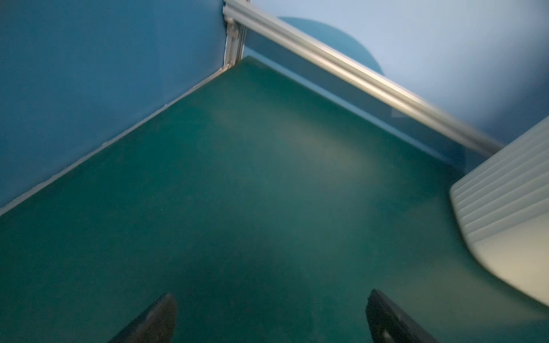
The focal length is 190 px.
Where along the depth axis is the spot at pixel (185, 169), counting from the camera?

approximately 231 mm

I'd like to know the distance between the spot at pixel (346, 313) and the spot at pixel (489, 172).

approximately 344 mm

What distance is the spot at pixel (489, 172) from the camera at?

approximately 319 mm

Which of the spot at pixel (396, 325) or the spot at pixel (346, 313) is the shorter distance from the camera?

the spot at pixel (396, 325)

